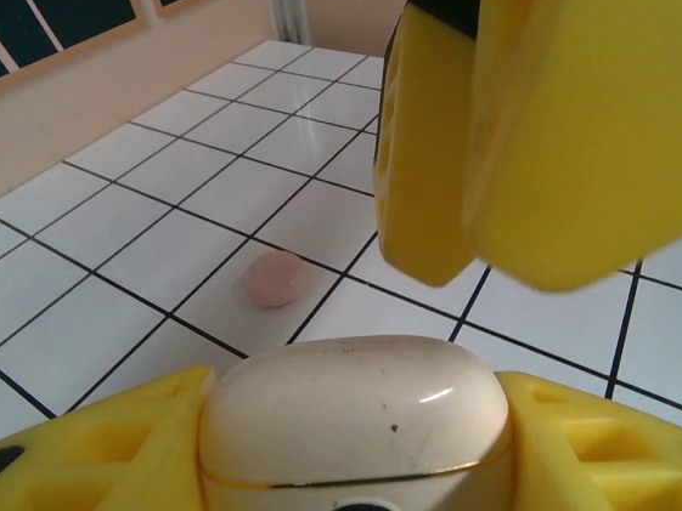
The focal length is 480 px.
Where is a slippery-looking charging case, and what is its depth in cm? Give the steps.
Location: (365, 423)
Edges: (201, 423), (509, 423)
Apparent span = 509 - 201 = 308 px
Actual span ≈ 4.8 cm
Depth = focal length · actual span / apparent span = 480 · 4.8 / 308 = 7.5 cm
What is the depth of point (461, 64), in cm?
10.7
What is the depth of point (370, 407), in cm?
7.1
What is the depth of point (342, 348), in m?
0.079
